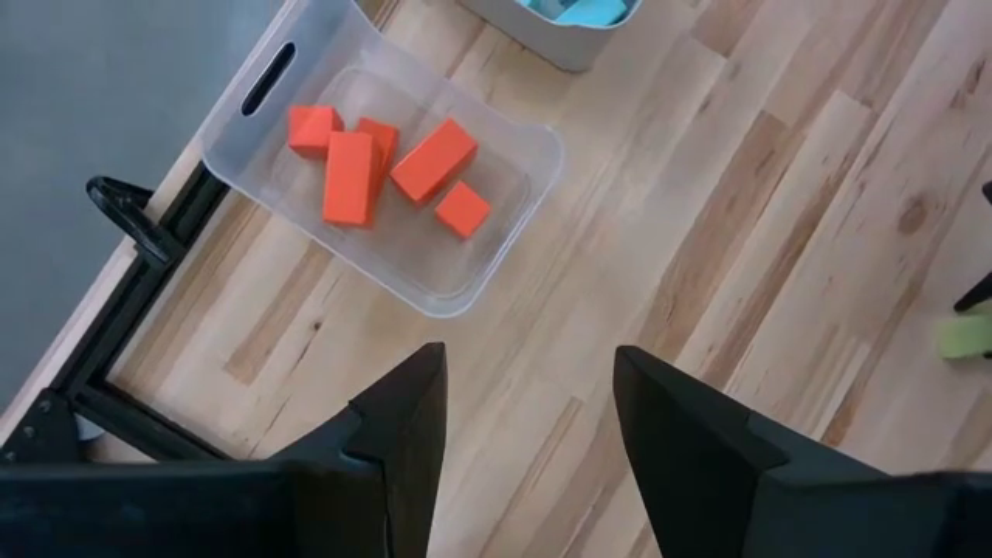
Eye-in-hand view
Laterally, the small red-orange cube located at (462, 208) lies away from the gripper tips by 3.7 centimeters to the left.
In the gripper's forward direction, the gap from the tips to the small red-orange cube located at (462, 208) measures 25.7 centimeters.
